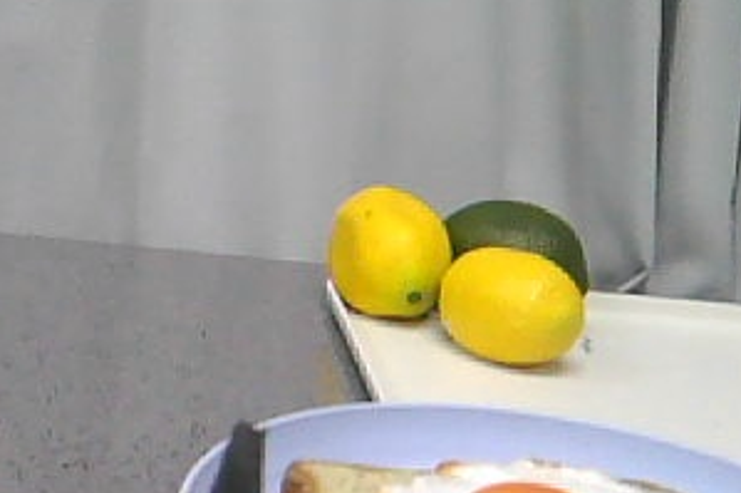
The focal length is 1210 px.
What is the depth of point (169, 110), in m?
0.777
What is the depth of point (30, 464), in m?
0.443
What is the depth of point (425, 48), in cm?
76.9
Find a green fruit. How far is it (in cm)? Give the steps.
Pixel: (486, 224)
Endpoints: (450, 218), (586, 255)
Span in the image = √((586 - 450)² + (255 - 218)²) = 141 px
Physical span ≈ 7.6 cm
Depth = focal length · physical span / span in the image = 1210 · 7.6 / 141 = 65.2 cm
